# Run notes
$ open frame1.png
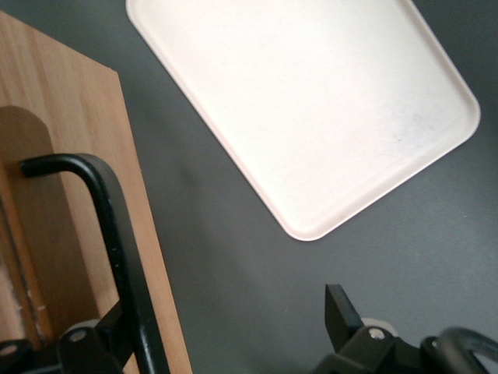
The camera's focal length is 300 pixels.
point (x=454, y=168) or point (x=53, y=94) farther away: Point (x=454, y=168).
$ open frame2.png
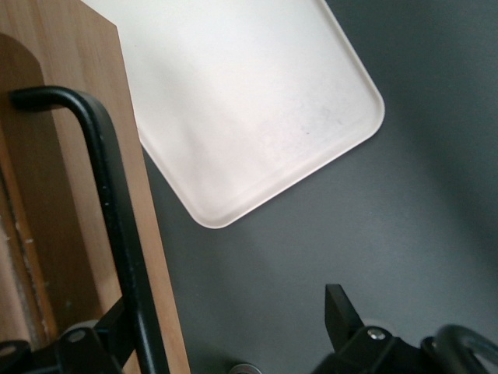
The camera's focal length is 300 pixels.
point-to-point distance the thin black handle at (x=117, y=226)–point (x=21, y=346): 46 millimeters.
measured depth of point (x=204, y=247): 405 millimeters.
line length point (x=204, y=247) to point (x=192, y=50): 249 millimeters.
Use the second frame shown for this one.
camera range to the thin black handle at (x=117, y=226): 111 millimeters.
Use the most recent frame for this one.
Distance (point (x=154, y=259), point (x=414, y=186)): 314 millimeters.
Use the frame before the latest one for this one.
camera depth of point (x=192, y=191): 394 millimeters.
